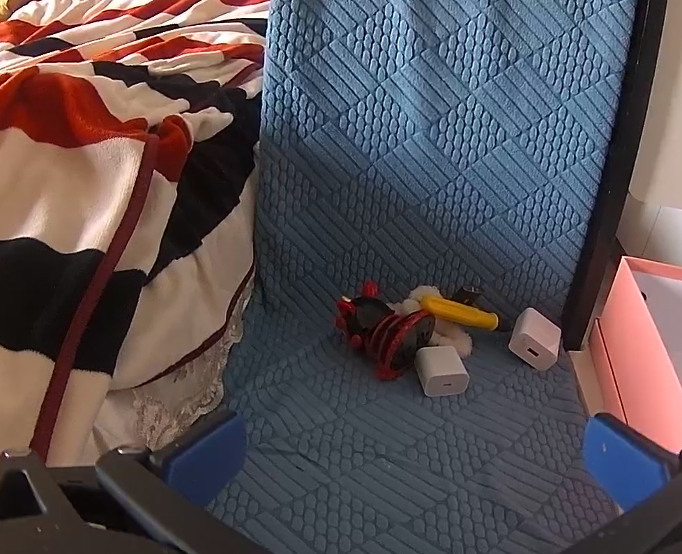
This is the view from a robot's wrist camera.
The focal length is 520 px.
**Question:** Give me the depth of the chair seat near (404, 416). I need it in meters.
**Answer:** 0.471 m

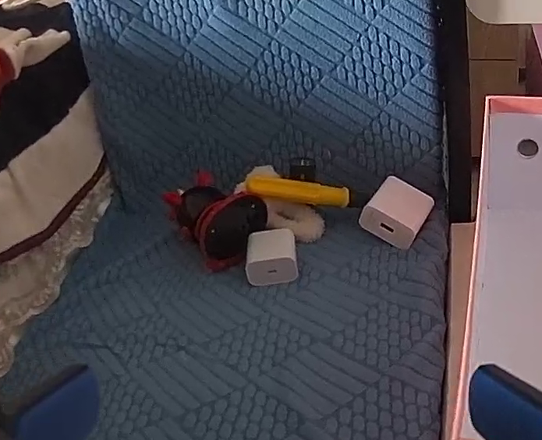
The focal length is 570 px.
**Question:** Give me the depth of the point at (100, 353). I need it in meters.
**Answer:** 0.475 m

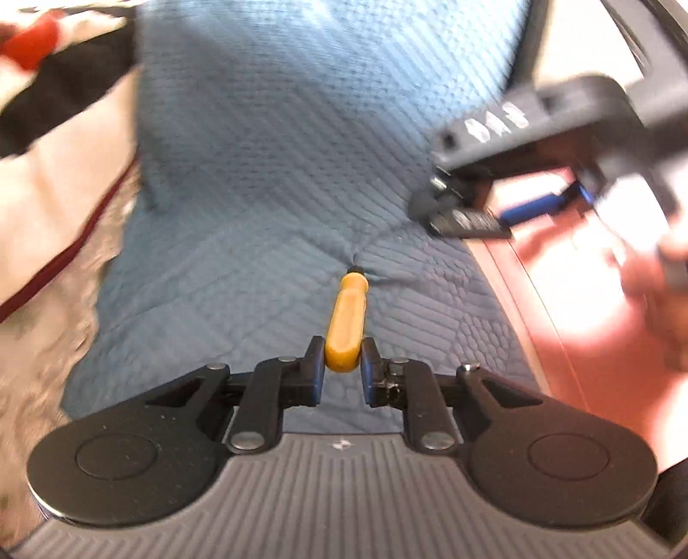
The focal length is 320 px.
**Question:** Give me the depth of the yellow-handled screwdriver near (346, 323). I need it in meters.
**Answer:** 0.148 m

